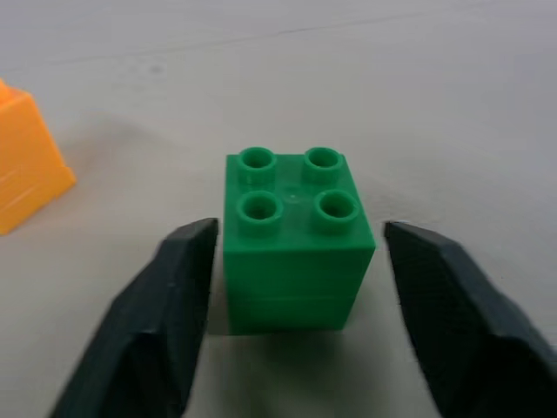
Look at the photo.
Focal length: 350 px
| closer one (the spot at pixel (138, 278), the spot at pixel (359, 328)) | The spot at pixel (138, 278) |
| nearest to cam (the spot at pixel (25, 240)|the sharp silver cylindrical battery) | Sharp silver cylindrical battery not visible |
